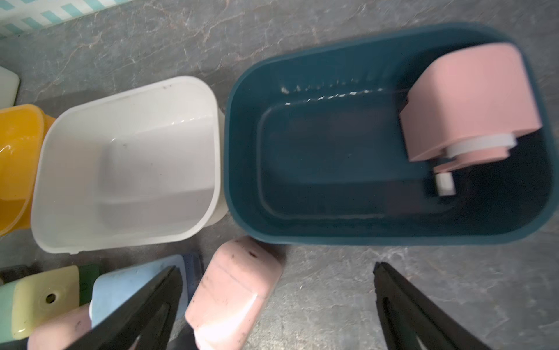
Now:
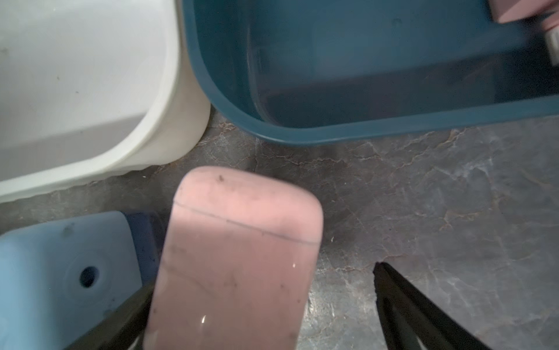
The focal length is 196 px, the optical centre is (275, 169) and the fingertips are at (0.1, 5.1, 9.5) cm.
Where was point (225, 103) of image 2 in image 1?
[238, 217]
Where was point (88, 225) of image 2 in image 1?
[169, 265]
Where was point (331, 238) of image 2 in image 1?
[300, 287]
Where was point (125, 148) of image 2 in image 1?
[192, 232]
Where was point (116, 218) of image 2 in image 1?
[179, 260]
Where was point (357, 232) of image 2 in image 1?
[316, 285]
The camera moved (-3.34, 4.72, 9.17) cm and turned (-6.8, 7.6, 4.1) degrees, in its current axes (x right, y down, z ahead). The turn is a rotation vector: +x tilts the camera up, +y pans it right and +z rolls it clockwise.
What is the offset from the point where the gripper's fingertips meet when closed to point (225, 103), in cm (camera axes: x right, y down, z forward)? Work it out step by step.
Match in image 1: (238, 217)
Lens distortion: small, but non-square pixels can throw off triangulation
Depth ≈ 8.0 cm
Right of the camera ≈ -2.0 cm
Down from the camera ≈ -2.5 cm
Offset = (right, down, depth) - fingertips = (-2.0, -2.5, 8.0) - (0.1, 5.1, 9.5) = (-2.1, -7.6, -1.5) cm
Between the fingers? no
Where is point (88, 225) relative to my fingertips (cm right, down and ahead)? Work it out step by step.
Match in image 1: (169, 265)
Lens distortion: small
Without the rotation = (169, 265) rotated by (6.8, -7.6, -4.1) degrees = (146, 252)
Shift in x = 146 - 88 = 58 px
Pixels from centre = 146 - 275 = -129 px
Depth = (focal length · move right - pixels from centre · move ahead) / shift = (196 · (-3.34) - (-129) · 9.17) / 58 = (-654.64 - (-1182.93)) / 58 = 528.29 / 58 = 9.1 cm
Right of the camera ≈ -8.7 cm
Down from the camera ≈ 2.4 cm
Offset = (right, down, depth) - fingertips = (-8.7, 2.4, 9.1) - (0.1, 5.1, 9.5) = (-8.8, -2.7, -0.4) cm
Between the fingers? no
